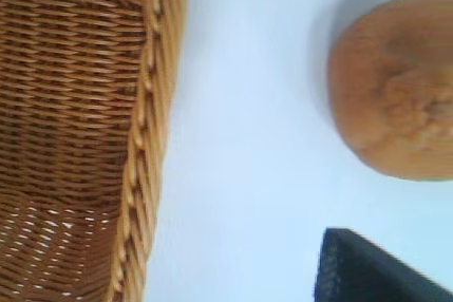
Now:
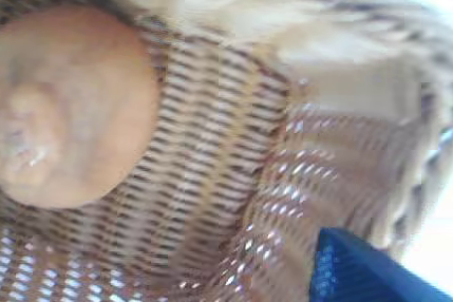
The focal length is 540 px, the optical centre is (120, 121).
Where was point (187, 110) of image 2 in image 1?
[71, 54]
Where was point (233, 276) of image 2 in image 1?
hidden
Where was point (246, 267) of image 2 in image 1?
hidden
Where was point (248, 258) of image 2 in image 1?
hidden
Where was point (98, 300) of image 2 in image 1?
[35, 223]
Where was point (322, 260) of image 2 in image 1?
on the gripper
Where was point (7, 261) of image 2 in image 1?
out of view
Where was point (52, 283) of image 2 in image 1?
out of view
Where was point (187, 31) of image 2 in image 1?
out of view
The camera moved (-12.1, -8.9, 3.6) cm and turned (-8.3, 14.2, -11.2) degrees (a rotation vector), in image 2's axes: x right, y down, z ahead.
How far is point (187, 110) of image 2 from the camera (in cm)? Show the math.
In image 1: (71, 54)
Lens distortion: small
Without the rotation = (71, 54) rotated by (8.3, -14.2, 11.2) degrees = (-49, -56)
Disparity in x = -49 − 187 = -236 px
Pixels from centre = -49 − 120 = -169 px
Depth = (focal length × move right − pixels from centre × move ahead) ÷ disparity = (540 × (-12.1) − (-169) × 3.6) ÷ (-236) = (-6534 − (-608.4)) ÷ (-236) = -5925.6 ÷ (-236) = 25.1 cm
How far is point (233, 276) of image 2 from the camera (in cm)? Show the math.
In image 1: hidden, so can't triangulate
Depth ≈ 26.2 cm
